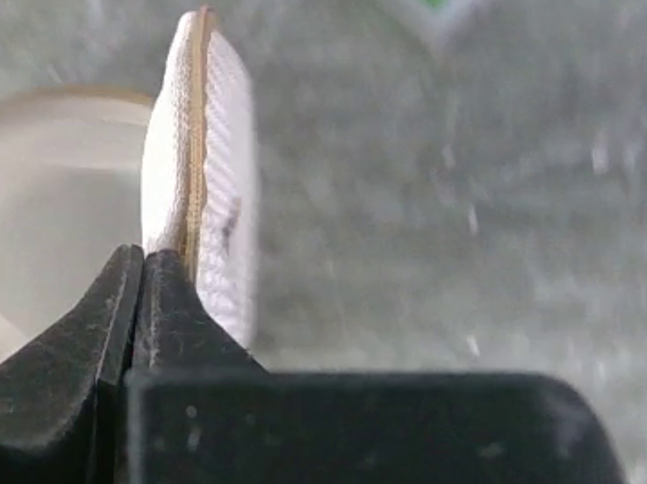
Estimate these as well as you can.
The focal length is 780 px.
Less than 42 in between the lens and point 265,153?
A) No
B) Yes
B
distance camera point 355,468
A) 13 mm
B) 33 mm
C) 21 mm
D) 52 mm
B
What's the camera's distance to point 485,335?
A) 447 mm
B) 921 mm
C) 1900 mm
A
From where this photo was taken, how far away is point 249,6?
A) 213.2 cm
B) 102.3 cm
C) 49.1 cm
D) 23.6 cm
C
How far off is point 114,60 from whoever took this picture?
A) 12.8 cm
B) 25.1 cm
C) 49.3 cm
C
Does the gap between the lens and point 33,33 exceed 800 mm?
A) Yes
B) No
B
